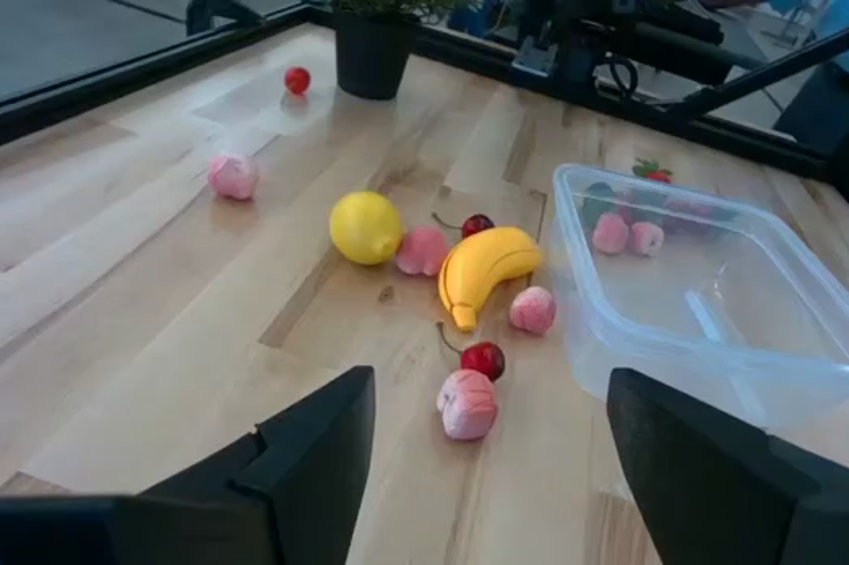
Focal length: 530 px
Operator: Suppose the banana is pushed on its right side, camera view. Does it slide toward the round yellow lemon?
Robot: Yes
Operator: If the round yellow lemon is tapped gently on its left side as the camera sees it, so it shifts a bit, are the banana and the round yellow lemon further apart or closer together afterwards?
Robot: Closer together
